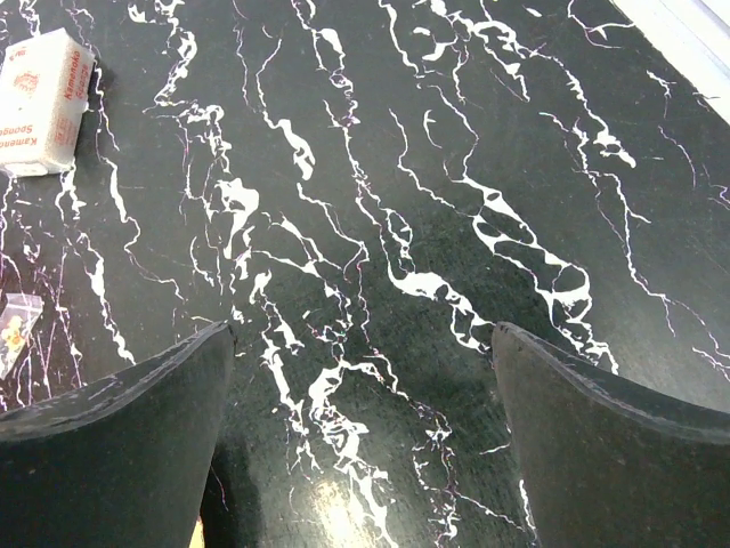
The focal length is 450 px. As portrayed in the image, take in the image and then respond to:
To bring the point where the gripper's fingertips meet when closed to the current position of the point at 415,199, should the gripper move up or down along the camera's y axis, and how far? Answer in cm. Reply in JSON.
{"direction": "up", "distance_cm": 6.7}

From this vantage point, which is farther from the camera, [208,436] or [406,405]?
[406,405]

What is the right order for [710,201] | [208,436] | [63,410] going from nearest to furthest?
[63,410]
[208,436]
[710,201]

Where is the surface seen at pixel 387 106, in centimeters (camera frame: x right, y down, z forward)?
(1.1, -11.1, 28.7)

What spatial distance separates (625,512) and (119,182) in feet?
1.232

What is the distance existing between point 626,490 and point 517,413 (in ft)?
0.170

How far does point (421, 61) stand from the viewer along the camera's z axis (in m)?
0.287

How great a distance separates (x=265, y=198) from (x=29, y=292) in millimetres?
211

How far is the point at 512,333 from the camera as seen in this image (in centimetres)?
13.0

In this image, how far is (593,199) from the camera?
0.779 feet

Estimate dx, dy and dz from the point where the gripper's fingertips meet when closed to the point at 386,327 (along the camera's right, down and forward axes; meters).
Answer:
(0.011, 0.008, 0.107)

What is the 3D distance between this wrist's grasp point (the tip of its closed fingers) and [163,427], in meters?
0.069

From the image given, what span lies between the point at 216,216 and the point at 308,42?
0.141m

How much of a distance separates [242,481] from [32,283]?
0.778ft

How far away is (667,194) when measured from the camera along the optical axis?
8.94 inches

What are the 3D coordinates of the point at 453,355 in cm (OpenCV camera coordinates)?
(4.5, 4.1, 24.1)

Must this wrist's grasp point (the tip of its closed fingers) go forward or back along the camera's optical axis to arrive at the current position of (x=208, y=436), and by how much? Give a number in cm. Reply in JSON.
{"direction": "back", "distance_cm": 2.5}

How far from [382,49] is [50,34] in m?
0.280

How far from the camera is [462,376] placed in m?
0.238

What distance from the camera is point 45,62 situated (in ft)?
1.168

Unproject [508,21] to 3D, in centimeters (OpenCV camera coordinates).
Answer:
(8.6, -16.0, 27.5)

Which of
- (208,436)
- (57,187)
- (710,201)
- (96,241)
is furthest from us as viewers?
(57,187)

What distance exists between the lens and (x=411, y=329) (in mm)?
251

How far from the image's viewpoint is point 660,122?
23.6cm

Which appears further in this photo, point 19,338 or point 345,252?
point 19,338

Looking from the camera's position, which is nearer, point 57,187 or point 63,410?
point 63,410

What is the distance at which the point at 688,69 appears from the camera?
23.8 centimetres
